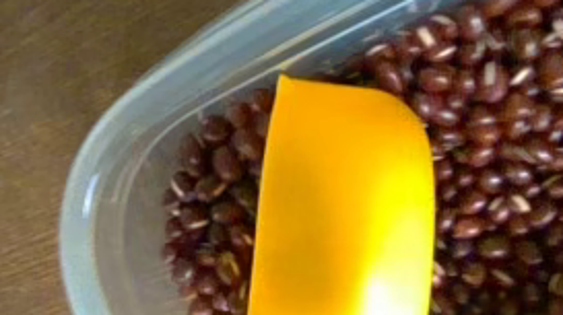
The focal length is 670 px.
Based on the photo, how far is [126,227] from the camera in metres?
0.139

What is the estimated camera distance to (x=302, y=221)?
11.4 cm

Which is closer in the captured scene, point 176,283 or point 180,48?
point 176,283

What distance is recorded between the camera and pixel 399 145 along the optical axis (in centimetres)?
12.4

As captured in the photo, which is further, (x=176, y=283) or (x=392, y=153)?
(x=176, y=283)

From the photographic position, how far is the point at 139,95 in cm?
12.4

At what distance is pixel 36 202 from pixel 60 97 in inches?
1.48

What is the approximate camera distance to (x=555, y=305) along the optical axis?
0.479 feet

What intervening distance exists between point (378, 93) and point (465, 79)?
2.1 centimetres

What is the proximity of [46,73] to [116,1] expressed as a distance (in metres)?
0.035

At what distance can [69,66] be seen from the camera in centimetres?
21.0

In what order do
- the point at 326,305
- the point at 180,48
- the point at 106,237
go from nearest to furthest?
the point at 326,305 → the point at 106,237 → the point at 180,48

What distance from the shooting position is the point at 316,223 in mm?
115

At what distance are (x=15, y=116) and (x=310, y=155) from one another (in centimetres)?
13.8

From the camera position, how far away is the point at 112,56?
0.674 ft

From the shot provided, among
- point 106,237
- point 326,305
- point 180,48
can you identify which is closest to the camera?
point 326,305

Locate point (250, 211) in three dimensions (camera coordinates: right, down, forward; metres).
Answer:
(-0.007, 0.012, 0.153)

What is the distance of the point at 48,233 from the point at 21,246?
0.040 feet

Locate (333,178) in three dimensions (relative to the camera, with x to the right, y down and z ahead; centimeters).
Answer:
(0.9, 0.3, 11.7)

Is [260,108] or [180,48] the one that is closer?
[260,108]

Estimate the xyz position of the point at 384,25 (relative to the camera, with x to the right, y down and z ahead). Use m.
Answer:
(0.021, -0.027, 0.137)

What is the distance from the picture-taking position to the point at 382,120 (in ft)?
0.414
